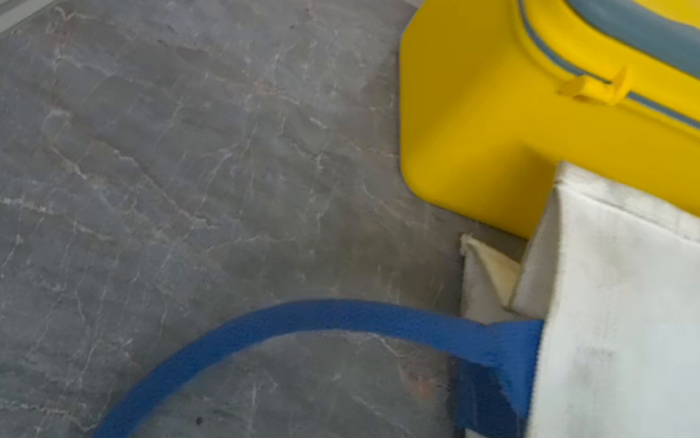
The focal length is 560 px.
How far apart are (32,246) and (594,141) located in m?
0.264

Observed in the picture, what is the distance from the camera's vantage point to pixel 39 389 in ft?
0.677

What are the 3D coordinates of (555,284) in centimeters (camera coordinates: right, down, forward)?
(7.6, 2.1, 24.0)

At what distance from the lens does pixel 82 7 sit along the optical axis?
27.8cm

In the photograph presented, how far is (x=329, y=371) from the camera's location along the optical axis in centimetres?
27.0

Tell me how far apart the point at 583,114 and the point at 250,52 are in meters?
0.180

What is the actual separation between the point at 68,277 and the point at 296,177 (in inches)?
5.02

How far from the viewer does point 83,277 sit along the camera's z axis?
228 millimetres

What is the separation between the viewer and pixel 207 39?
31.4 centimetres

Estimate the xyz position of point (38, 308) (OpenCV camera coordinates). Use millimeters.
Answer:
(-125, 33, 215)

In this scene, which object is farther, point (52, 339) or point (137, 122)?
point (137, 122)

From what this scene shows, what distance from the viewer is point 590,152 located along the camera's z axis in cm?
30.1

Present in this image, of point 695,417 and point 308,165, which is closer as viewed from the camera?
point 695,417

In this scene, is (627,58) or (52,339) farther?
(627,58)

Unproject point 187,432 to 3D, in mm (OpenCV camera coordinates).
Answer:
(-65, 77, 229)

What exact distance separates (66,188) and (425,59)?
0.227m

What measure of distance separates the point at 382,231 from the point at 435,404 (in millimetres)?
81

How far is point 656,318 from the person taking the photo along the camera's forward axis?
9.79 inches

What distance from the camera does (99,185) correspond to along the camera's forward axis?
246 millimetres

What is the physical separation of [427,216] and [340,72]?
99mm

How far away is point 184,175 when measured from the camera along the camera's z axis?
27.0 centimetres
